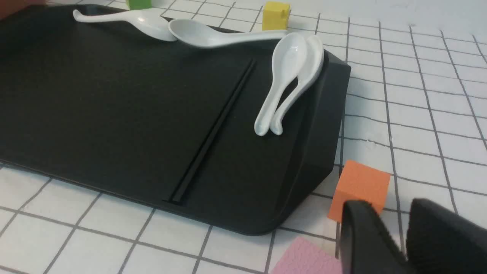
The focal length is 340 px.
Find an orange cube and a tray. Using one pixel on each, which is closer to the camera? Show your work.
Orange cube: at (364, 181), depth ≈ 26.9 cm
Tray: at (93, 97), depth ≈ 39.2 cm
Comparison: 26.9 < 39.2
Closer to the camera: orange cube
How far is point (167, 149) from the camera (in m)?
0.335
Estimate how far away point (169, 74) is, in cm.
43.6
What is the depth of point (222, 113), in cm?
38.0
